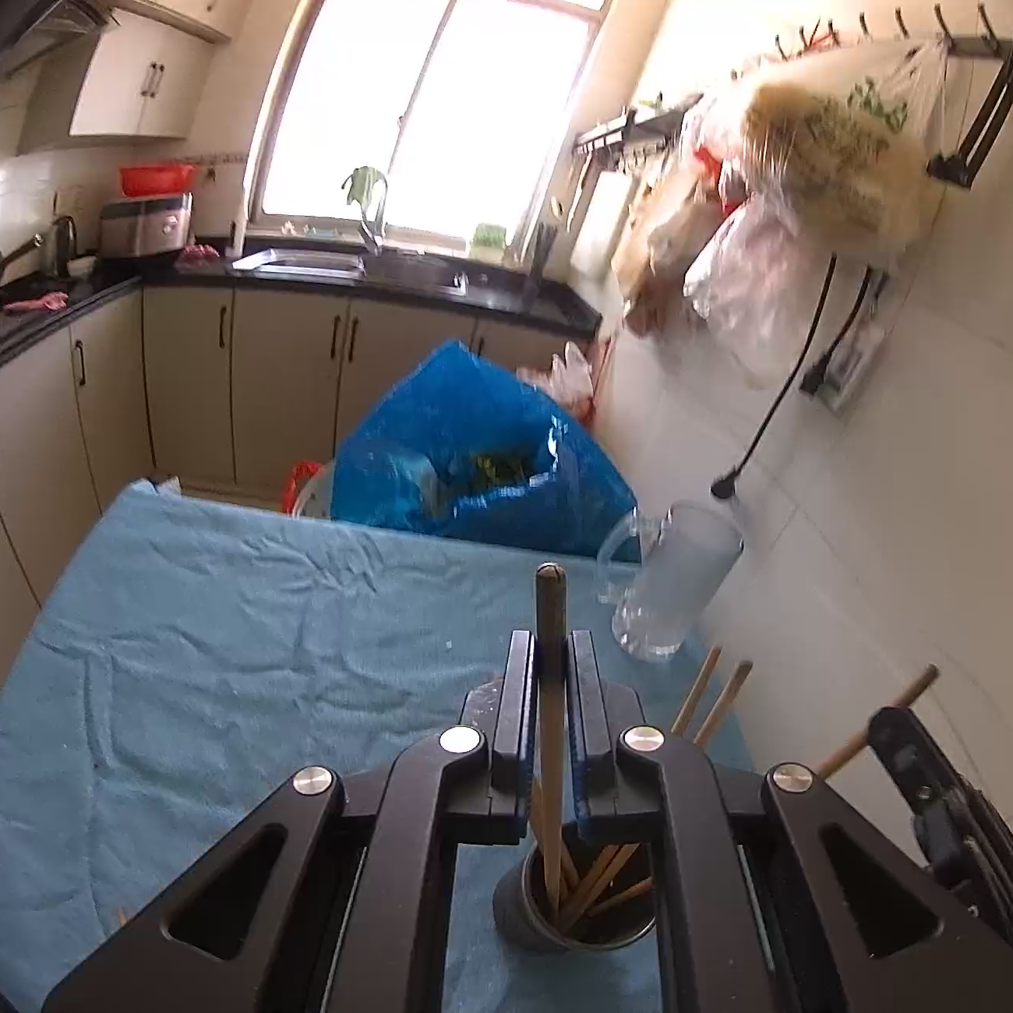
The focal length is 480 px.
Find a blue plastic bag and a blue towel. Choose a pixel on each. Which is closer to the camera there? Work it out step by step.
Blue plastic bag: at (407, 469), depth ≈ 70.3 cm
Blue towel: at (207, 648), depth ≈ 31.9 cm
Depths: 31.9 < 70.3
Closer to the camera: blue towel
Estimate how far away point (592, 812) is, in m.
0.07
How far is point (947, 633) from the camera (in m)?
0.32
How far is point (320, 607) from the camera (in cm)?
40.1
